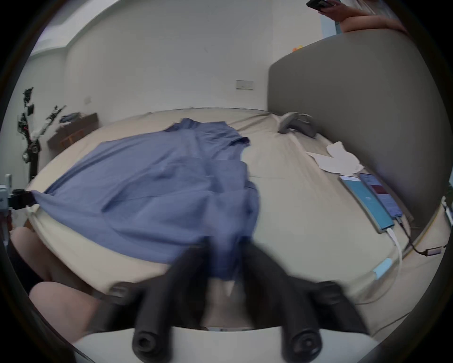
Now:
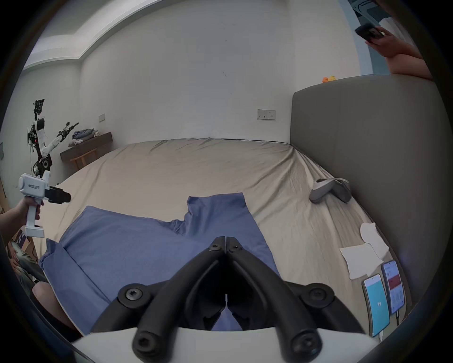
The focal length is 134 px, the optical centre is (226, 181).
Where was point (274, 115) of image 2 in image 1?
[252, 85]
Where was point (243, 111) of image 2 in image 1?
[222, 82]
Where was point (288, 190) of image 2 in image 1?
[258, 126]
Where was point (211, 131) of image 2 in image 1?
[193, 102]
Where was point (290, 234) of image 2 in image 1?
[256, 141]
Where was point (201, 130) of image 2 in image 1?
[184, 101]
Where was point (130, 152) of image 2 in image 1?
[117, 125]
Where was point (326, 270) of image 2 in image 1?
[293, 160]
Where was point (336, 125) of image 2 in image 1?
[302, 81]
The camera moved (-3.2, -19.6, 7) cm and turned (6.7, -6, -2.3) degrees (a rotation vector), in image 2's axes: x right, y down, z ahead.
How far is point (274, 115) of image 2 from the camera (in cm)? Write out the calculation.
Match in image 1: (252, 85)
Lens distortion: too large to triangulate
Depth ~ 111.3 cm
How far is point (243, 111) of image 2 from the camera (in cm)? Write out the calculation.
Match in image 1: (222, 82)
Lens distortion: too large to triangulate
Depth ~ 113.8 cm
